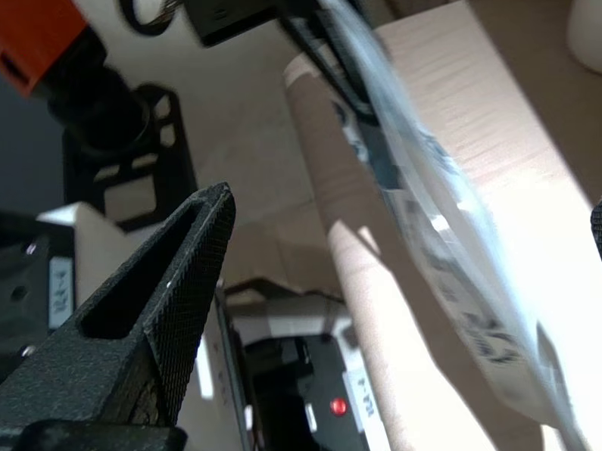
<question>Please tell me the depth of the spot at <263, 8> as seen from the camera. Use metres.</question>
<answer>0.232 metres, roughly.</answer>
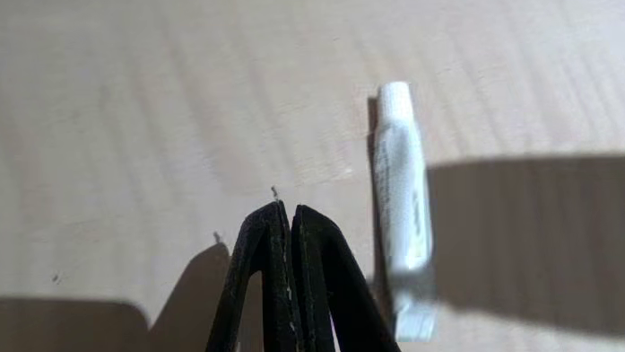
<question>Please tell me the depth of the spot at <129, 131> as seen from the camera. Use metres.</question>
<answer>0.157 metres, roughly.</answer>
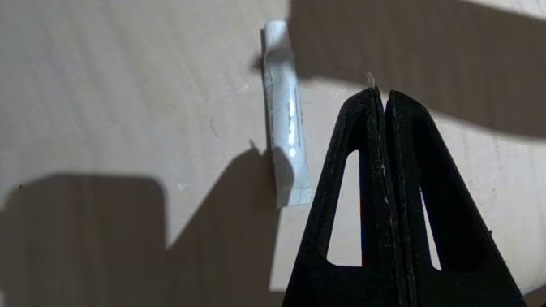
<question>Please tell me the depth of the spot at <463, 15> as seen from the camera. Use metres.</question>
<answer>0.242 metres, roughly.</answer>
